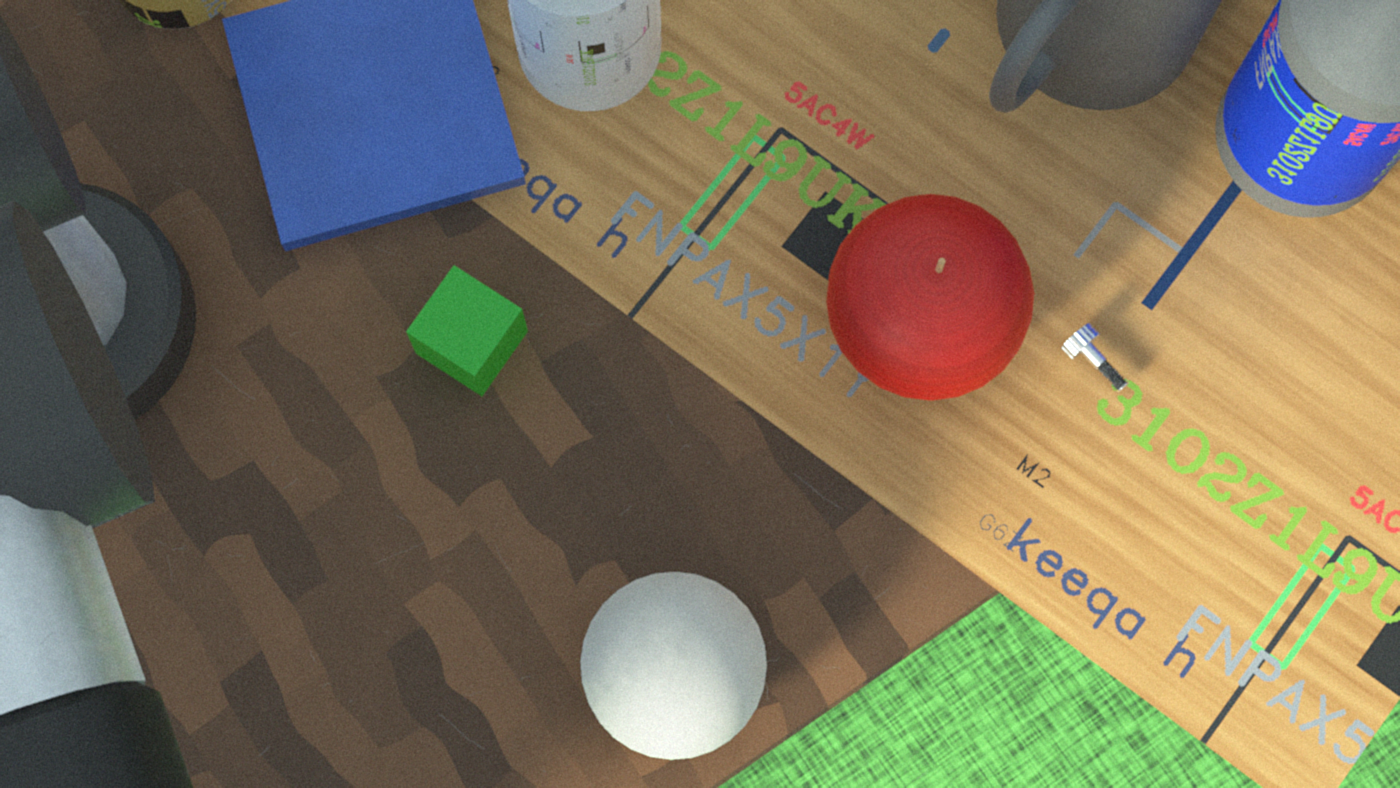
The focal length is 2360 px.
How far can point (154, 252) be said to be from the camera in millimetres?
883

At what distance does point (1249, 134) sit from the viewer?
888mm

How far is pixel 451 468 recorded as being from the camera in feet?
2.947

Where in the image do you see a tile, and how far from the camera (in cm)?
(370,111), 92.3 cm

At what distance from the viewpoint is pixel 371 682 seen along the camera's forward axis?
34.58 inches

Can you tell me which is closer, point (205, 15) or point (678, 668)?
point (678, 668)

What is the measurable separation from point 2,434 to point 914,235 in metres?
0.436

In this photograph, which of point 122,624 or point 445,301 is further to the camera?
point 445,301

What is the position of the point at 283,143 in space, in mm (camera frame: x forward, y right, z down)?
(920, -163, -98)

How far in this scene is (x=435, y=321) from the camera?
2.887ft

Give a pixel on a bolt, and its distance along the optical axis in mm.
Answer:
(1093, 355), 898 mm

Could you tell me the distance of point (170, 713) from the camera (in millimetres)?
876

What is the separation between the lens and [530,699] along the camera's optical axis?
87.7 cm

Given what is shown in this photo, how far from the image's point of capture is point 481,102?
3.032ft

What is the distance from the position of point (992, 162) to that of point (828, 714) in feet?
2.179

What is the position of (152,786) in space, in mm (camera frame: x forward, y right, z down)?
(479, -111, 80)

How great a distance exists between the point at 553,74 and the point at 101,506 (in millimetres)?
435

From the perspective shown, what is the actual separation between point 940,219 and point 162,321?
29.0cm
